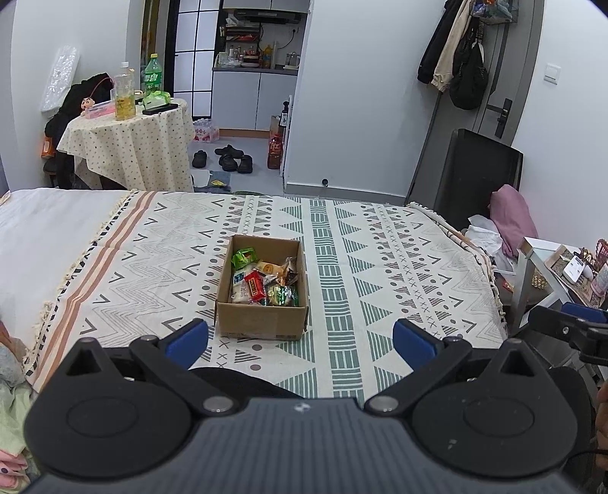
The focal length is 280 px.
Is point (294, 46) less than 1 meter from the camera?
No
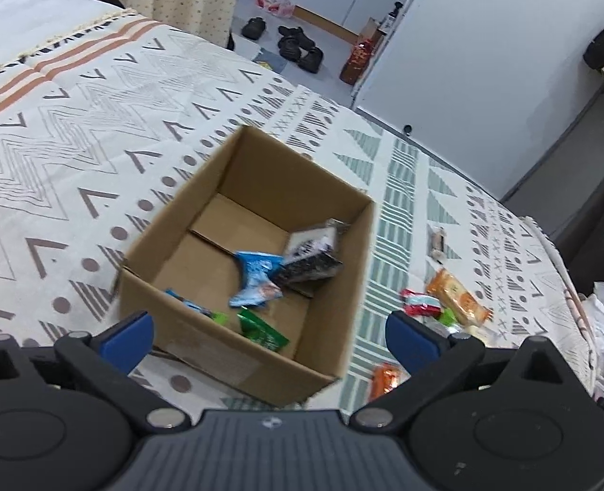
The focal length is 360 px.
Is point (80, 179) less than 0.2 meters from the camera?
No
